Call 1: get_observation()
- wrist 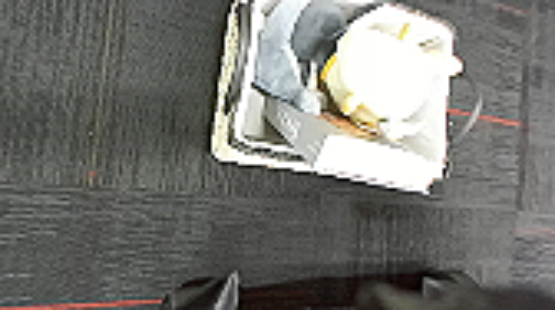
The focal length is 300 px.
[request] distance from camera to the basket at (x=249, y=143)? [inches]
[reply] 15.8 inches.
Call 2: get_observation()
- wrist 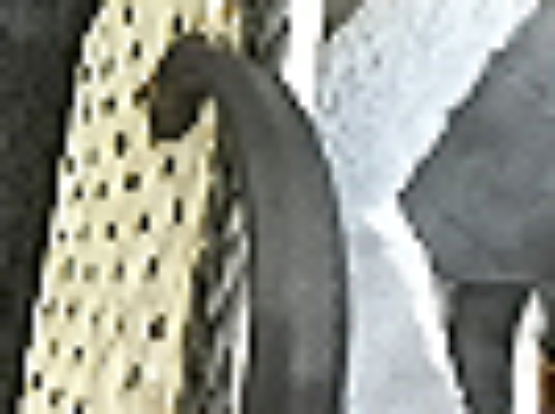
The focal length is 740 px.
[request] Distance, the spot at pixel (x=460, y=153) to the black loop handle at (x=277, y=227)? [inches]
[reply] 5.4 inches.
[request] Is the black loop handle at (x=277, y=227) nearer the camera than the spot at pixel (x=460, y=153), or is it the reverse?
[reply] The black loop handle at (x=277, y=227).
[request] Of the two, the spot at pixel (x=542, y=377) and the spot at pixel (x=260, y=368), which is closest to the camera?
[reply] The spot at pixel (x=260, y=368).
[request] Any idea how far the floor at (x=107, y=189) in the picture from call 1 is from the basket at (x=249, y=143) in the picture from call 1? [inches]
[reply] 10.9 inches.
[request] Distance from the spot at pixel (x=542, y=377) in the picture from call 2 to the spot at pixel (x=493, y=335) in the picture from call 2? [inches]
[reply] 1.2 inches.
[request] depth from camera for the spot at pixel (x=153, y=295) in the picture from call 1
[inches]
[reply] 20.5 inches.
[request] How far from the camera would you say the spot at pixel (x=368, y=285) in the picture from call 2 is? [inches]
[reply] 9.5 inches.
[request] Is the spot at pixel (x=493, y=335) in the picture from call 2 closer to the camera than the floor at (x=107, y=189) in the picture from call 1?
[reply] Yep.
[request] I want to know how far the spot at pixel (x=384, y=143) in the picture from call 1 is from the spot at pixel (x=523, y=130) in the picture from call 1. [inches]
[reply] 30.8 inches.
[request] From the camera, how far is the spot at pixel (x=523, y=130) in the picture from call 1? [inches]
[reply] 34.5 inches.
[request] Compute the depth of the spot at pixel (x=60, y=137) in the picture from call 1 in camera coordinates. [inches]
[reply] 18.8 inches.
